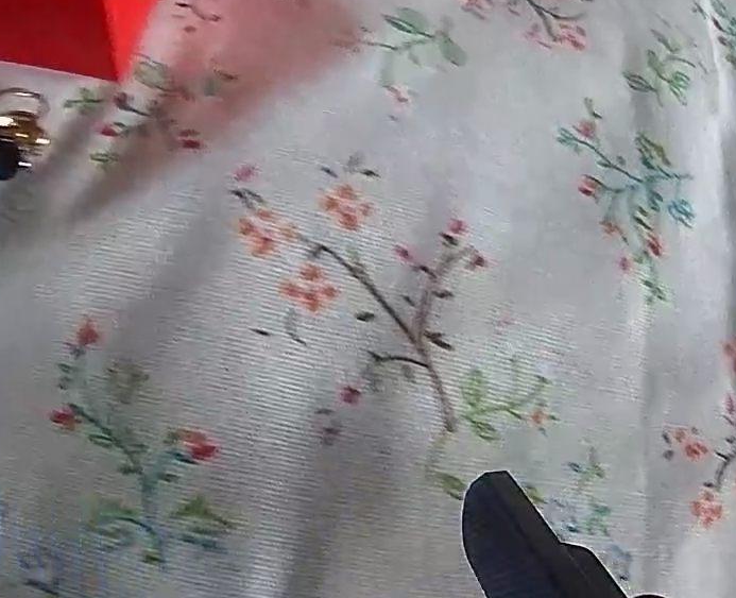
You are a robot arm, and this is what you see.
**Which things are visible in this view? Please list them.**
Floral fabric, a dark gripper tip, a red object, a shiny gold-toned and black object

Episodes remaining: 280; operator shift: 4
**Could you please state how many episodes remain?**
280 episodes

**Along the viewing direction, how far away is pixel (x=312, y=355), in centimeters? Roughly is fine. Digits only.**
13

**How far from the camera would you say pixel (x=336, y=434) is, in centimeters? Roughly is fine. Digits only.**
13

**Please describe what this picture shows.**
The picture shows a pale fabric printed with sprigs of flowers and leaves, with a dark gripper tip at the lower edge, a red object in the upper left corner and a shiny gold-toned and black object at the left edge.

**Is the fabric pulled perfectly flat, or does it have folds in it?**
The fabric has soft folds and creases in it.

